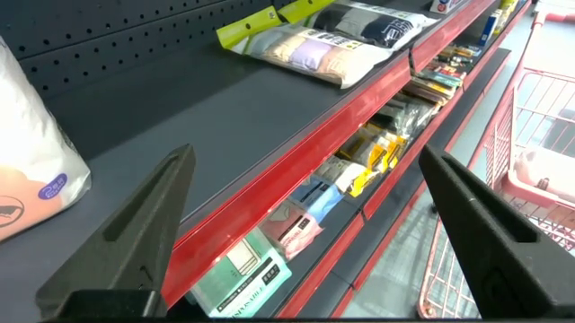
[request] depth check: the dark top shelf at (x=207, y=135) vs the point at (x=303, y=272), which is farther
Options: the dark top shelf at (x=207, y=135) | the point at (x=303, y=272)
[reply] the point at (x=303, y=272)
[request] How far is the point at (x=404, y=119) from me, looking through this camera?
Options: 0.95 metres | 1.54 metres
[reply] 0.95 metres
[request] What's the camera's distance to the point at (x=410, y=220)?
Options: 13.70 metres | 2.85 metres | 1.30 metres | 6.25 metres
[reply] 1.30 metres
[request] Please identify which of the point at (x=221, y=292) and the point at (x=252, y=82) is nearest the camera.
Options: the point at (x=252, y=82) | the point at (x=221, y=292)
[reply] the point at (x=252, y=82)
